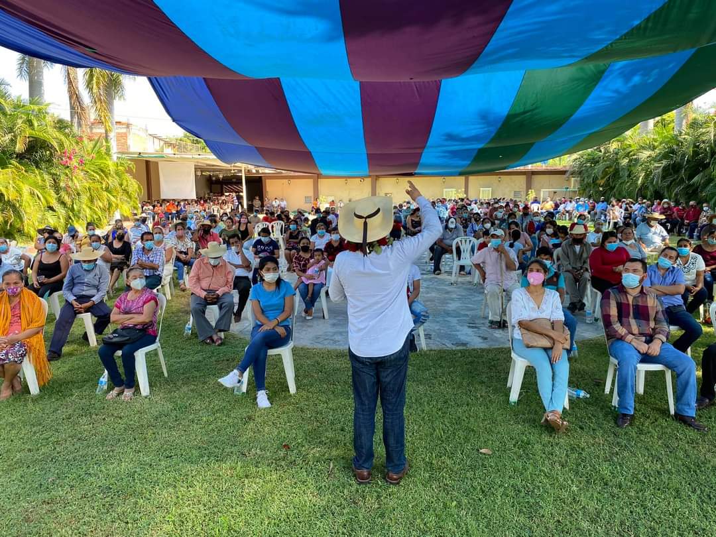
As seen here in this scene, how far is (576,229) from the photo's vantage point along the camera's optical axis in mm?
6812

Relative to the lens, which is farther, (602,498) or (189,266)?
(189,266)

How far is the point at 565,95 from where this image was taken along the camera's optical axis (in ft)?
14.5

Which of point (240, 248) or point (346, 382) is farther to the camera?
point (240, 248)

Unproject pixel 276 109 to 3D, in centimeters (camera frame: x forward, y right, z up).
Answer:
(474, -82, 160)

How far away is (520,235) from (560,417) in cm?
548

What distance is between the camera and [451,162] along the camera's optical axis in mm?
7465

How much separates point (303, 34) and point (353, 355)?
1.92 metres

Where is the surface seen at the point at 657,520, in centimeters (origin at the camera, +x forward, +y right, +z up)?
(262, 166, -139)

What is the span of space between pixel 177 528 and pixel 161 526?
93mm

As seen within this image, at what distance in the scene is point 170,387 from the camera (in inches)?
177

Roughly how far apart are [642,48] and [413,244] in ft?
6.43

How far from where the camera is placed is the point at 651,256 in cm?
1209

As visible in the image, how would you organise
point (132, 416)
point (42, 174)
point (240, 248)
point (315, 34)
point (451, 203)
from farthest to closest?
point (451, 203) → point (42, 174) → point (240, 248) → point (132, 416) → point (315, 34)

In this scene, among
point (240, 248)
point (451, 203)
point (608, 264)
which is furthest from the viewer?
point (451, 203)

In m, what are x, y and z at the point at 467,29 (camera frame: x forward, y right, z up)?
(2.66, 0.61, 1.34)

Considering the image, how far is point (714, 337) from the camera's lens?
5.70 m

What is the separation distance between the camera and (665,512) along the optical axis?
267cm

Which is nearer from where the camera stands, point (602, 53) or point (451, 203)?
point (602, 53)

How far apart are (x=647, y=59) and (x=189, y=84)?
3.92 meters

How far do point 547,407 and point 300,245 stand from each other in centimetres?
437

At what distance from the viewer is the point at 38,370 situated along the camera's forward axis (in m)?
4.48

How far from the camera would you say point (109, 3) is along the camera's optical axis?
2420 mm
